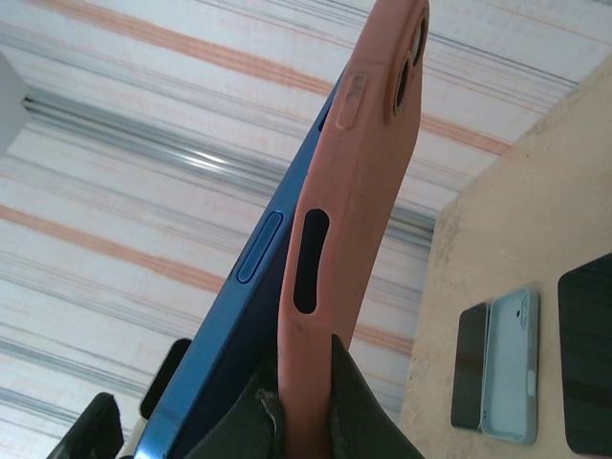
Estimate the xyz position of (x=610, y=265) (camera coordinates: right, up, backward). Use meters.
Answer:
(0.244, -0.030, -0.297)

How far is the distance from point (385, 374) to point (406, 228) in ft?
1.008

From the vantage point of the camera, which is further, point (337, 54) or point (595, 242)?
point (337, 54)

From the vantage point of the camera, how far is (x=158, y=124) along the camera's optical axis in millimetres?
808

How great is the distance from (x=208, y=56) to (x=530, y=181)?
1.623 feet

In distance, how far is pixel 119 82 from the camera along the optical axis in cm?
71.5

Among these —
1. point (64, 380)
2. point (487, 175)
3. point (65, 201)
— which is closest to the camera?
point (487, 175)

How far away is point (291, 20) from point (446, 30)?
0.630 ft

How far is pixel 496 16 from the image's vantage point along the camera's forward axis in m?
0.401

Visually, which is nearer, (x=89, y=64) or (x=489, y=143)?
(x=489, y=143)

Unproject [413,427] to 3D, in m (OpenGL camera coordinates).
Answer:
(0.169, -0.308, -0.575)

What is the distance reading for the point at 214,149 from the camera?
824mm

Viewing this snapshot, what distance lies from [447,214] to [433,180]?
0.279 feet

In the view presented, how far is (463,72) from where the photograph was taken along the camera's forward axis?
0.474 m

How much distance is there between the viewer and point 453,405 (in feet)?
1.517

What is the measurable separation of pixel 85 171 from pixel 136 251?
0.226 meters

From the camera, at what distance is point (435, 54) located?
0.464 m

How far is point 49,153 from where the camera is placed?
82.8 cm

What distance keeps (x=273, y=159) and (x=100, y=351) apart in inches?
19.60

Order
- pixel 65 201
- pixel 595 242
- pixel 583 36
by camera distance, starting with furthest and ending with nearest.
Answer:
pixel 65 201 → pixel 583 36 → pixel 595 242

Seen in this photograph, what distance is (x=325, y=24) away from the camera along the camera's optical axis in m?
0.474

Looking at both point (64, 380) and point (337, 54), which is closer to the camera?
point (337, 54)

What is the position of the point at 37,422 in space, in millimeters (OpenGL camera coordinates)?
(-459, -336, -644)
